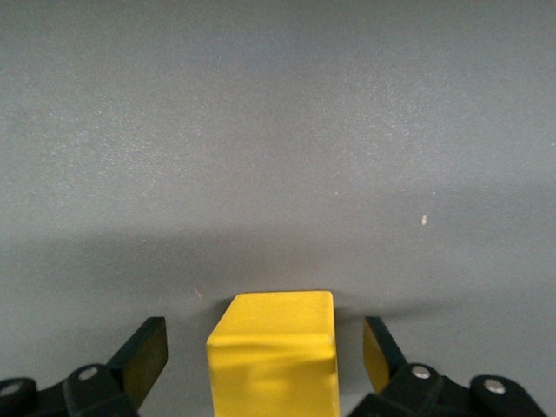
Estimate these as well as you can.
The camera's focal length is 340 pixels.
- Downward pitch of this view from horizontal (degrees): 85 deg
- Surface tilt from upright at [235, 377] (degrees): 87 deg
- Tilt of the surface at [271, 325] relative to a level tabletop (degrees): 89 deg
